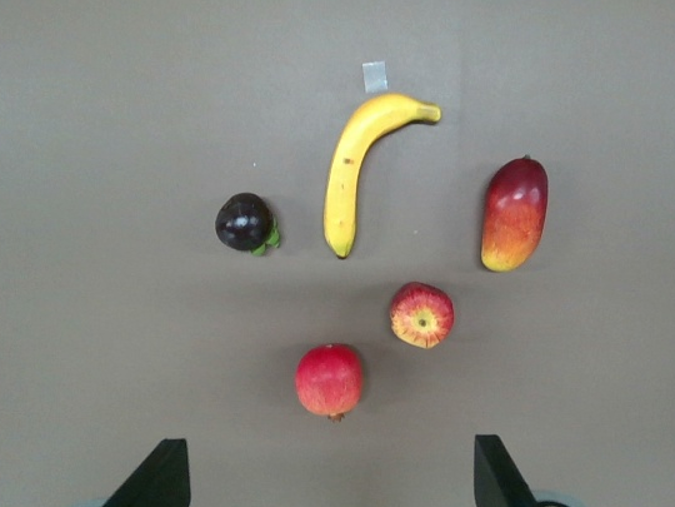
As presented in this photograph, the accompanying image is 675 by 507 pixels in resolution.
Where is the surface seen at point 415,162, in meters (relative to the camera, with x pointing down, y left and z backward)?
(-0.101, -0.087, -0.535)

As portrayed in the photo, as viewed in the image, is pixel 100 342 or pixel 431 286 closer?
pixel 431 286

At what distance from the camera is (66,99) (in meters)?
0.558

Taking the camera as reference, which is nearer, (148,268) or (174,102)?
(174,102)

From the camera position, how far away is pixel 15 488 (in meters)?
0.653

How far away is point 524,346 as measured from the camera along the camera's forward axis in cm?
55.8

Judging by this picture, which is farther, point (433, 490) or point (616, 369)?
point (433, 490)

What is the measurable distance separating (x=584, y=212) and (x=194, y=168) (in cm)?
44.1

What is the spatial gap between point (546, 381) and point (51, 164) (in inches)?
24.84

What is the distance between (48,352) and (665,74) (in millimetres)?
781

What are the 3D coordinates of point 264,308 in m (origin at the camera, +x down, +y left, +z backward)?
(0.065, 0.086, -0.579)

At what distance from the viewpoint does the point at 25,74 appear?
1.829 feet

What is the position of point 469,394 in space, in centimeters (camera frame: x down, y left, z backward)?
(17.1, -16.0, -57.4)

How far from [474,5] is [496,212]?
0.716 feet

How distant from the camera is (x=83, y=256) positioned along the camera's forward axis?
588 millimetres

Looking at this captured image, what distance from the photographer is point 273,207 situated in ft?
1.830

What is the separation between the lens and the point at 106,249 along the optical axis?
58.4 centimetres

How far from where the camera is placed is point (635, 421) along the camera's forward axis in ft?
1.839

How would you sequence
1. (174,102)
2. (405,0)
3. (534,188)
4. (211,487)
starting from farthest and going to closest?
(211,487), (174,102), (405,0), (534,188)

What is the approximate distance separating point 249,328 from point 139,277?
0.470ft

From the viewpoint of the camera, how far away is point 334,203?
0.514 metres

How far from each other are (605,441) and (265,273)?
462 millimetres

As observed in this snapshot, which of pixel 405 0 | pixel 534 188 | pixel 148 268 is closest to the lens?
pixel 534 188
